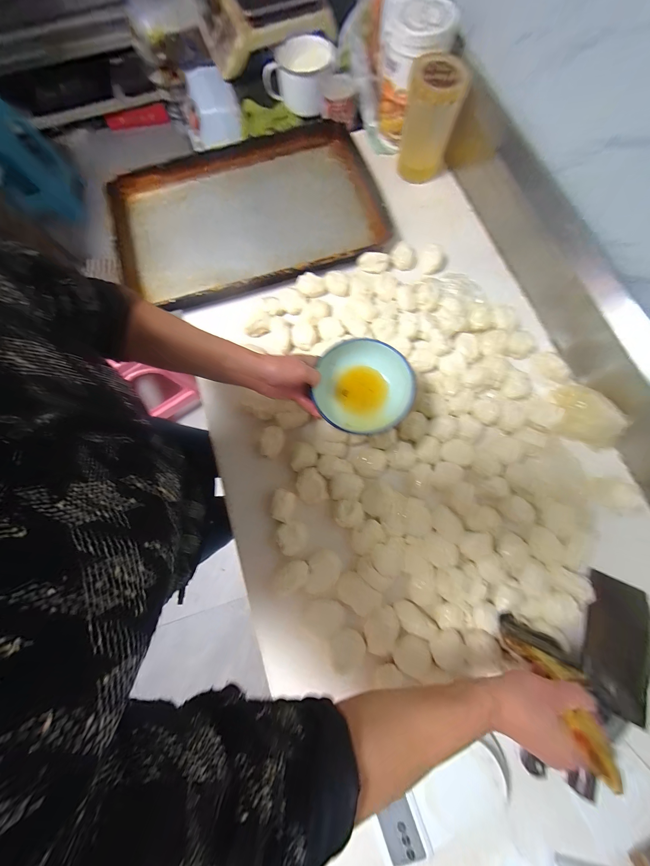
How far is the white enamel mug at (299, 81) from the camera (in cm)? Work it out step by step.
Opposite edges: (303, 34), (303, 119)
True span ≈ 22.0 cm
Span in the image = 119 − 34 = 85 px
Focal length ≈ 270 px
Depth = focal length × true span ÷ span in the image = 270 × 22.0 ÷ 85 = 69.9 cm
